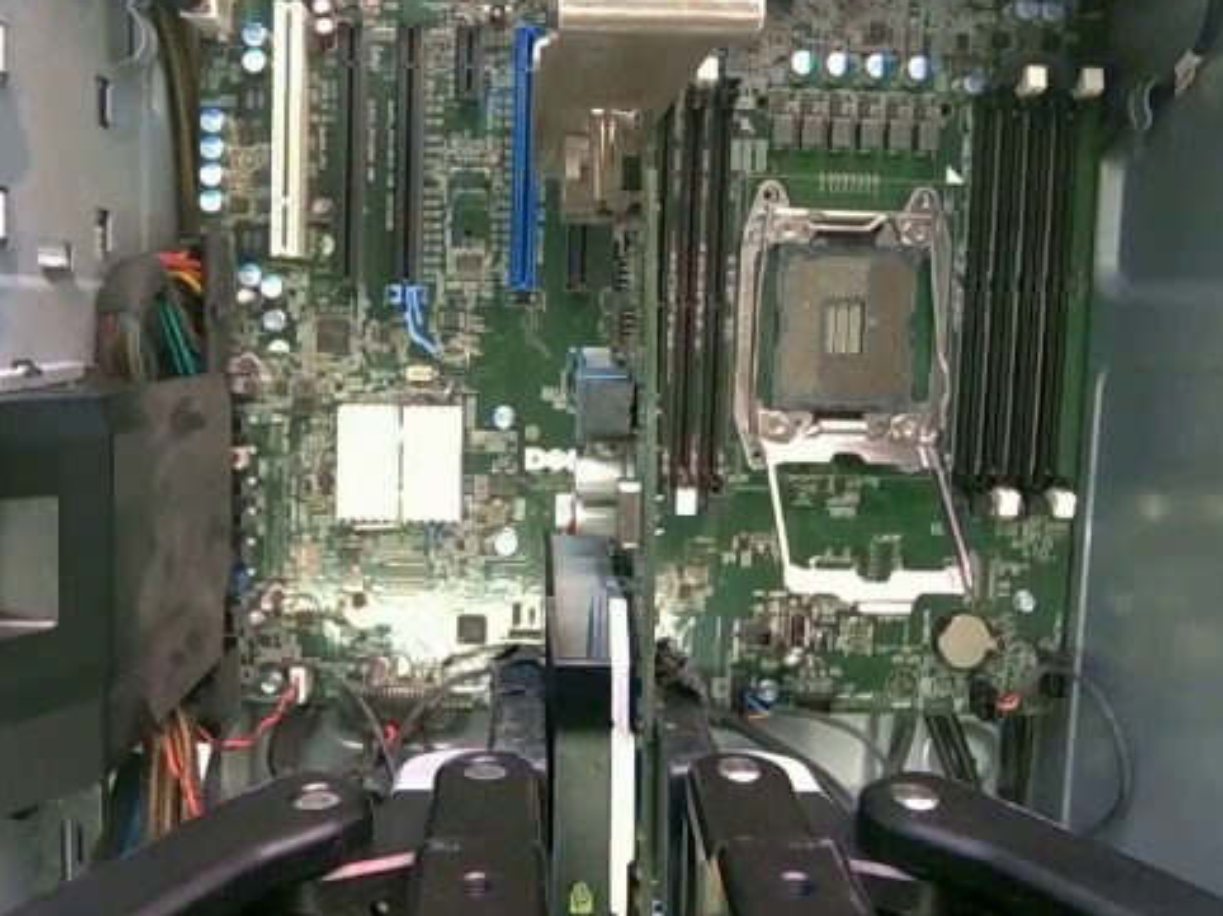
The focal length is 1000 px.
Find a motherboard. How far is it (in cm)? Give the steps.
Pixel: (790, 379)
Edge pixels: (237, 293), (1087, 293)
Apparent size = 1087 - 237 = 850 px
True size ~ 30.4 cm
Distance from the camera = focal length * true size / apparent size = 1000 * 30.4 / 850 = 35.8 cm
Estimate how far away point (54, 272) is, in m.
0.263
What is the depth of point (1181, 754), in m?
0.305
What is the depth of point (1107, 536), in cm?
34.9
